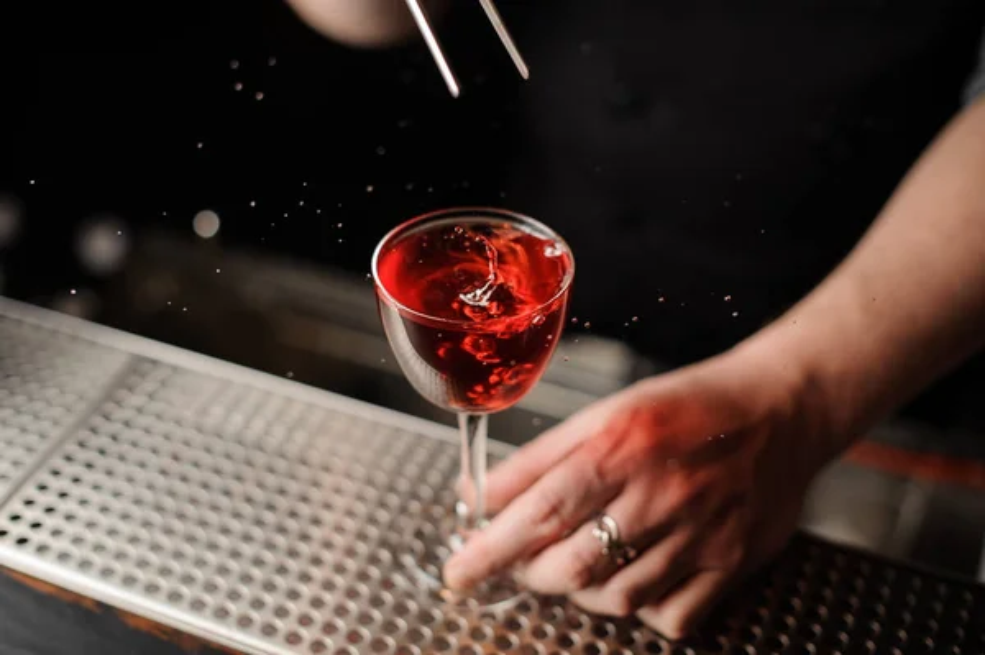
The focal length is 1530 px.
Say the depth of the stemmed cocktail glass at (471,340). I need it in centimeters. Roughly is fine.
approximately 54 cm
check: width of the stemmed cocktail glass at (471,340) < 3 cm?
no
